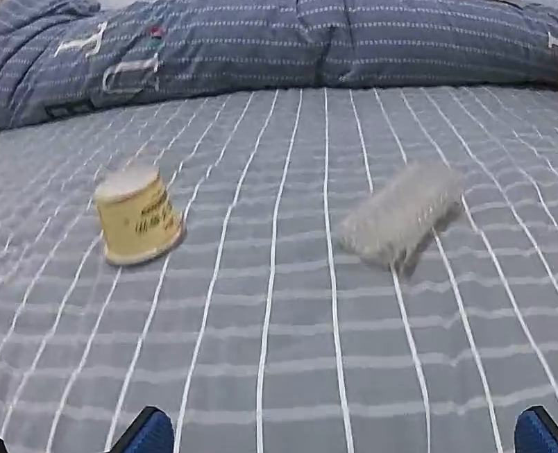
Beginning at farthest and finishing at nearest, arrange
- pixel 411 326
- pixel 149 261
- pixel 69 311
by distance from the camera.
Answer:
pixel 149 261, pixel 69 311, pixel 411 326

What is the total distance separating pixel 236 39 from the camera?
0.809m

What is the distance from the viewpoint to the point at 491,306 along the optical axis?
0.290m

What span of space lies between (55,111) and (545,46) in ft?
3.822

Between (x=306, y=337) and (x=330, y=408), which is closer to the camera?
(x=330, y=408)

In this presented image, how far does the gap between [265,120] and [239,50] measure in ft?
0.692

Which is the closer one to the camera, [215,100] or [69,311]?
[69,311]

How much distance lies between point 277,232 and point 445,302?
170mm

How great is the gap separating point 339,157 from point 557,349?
14.42 inches

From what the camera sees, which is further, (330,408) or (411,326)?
(411,326)

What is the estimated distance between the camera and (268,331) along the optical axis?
29.3cm

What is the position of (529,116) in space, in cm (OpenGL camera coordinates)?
(44.8, 22.2, -67.7)

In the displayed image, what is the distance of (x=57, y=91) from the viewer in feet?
3.030

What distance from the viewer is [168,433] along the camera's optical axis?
0.339 ft

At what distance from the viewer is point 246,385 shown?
25.1 cm

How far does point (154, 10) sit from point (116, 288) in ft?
2.420

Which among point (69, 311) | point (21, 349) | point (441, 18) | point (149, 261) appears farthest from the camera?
point (441, 18)

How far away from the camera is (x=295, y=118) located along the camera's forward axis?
0.715 metres

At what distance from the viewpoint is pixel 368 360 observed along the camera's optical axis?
258 millimetres

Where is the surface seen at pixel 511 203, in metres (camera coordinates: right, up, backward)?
(0.245, 0.031, -0.408)

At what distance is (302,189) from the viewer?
47.0cm

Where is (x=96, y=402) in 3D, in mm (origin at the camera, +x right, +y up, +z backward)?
(-129, -112, -255)

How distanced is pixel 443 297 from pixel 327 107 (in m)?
0.542
